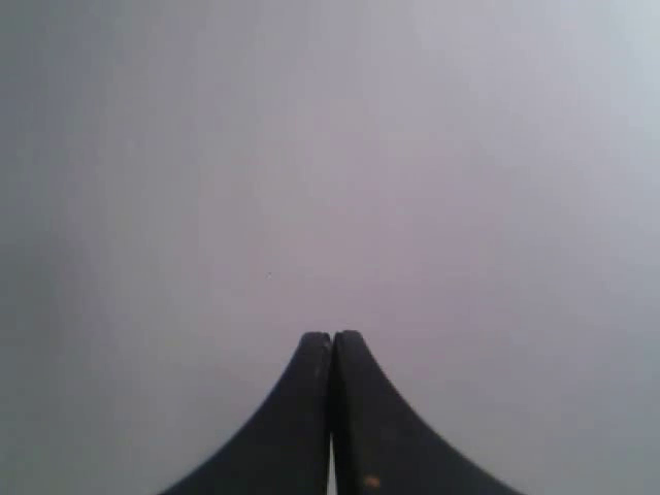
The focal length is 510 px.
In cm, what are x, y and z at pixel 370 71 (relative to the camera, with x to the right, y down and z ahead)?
(3.4, -12.7, 40.8)

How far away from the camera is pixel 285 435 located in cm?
7.4

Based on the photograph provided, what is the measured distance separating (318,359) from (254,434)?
2.6 centimetres

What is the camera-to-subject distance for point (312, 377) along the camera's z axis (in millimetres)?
92

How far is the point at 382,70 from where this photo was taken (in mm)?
408

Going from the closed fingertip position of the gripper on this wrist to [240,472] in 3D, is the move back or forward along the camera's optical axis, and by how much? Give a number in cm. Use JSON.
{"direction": "back", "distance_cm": 5.5}

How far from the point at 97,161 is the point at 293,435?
37.4 cm

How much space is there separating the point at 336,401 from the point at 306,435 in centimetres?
2.3

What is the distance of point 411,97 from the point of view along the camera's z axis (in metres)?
0.406

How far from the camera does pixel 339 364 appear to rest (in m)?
0.098

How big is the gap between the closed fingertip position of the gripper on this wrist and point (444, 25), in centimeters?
36.6

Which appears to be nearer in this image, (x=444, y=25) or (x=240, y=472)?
(x=240, y=472)

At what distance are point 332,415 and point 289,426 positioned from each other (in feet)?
0.086

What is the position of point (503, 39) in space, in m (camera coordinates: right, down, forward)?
(0.141, -0.153, 0.412)

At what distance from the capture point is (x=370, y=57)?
0.409m

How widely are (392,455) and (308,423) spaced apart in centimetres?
1.5

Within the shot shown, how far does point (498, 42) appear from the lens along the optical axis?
1.352 ft

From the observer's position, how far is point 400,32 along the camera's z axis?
412 mm

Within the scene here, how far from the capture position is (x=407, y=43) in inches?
16.18

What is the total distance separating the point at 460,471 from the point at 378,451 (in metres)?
0.011

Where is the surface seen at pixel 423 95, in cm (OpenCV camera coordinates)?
(7.6, -10.7, 40.6)
